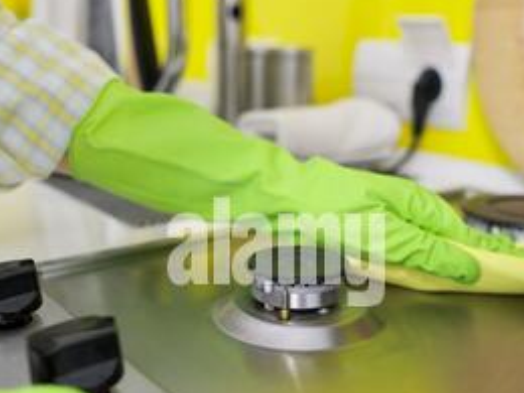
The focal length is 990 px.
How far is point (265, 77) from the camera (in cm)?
101.8
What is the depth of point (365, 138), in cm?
91.4
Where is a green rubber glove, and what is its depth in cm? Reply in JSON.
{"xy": [258, 178], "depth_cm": 63.3}
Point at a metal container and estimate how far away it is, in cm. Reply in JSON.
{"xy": [230, 53], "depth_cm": 99.2}
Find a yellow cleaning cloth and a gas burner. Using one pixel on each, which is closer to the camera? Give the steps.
Yellow cleaning cloth: at (486, 285), depth ≈ 61.8 cm
Gas burner: at (295, 305), depth ≈ 56.1 cm
Comparison: 56.1 < 61.8
Answer: gas burner
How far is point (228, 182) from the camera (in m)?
0.63
